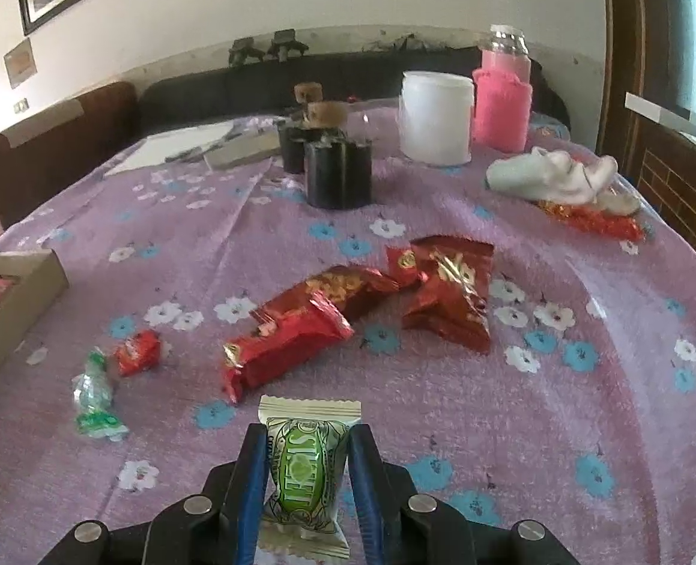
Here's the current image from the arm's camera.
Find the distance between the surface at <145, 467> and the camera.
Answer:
Approximately 5.3 in.
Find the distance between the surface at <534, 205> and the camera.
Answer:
Approximately 12.1 in.
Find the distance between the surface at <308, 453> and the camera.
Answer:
Approximately 4.0 in.
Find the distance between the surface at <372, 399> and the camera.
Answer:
Approximately 6.5 in.
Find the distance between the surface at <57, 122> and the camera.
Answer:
Approximately 42.7 in.
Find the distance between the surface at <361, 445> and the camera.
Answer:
Approximately 4.0 in.
